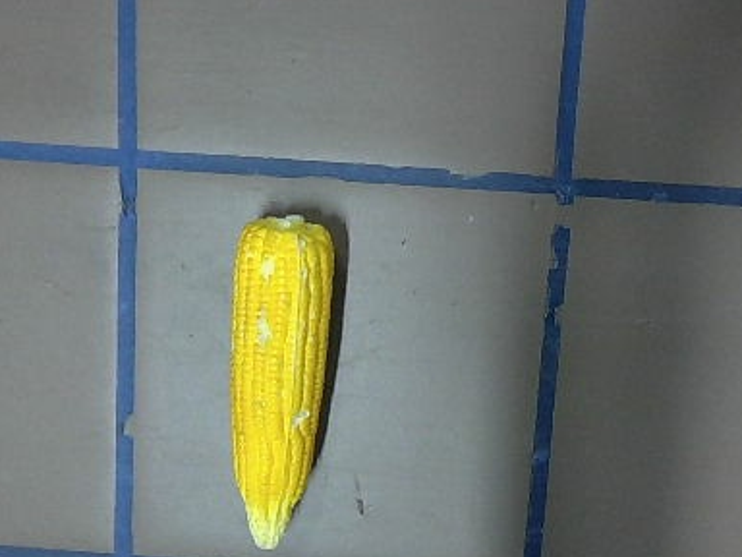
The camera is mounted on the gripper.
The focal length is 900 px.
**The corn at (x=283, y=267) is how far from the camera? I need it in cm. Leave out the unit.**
43.9

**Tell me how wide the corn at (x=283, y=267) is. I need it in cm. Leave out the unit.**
4.6

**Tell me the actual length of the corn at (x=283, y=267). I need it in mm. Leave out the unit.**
179

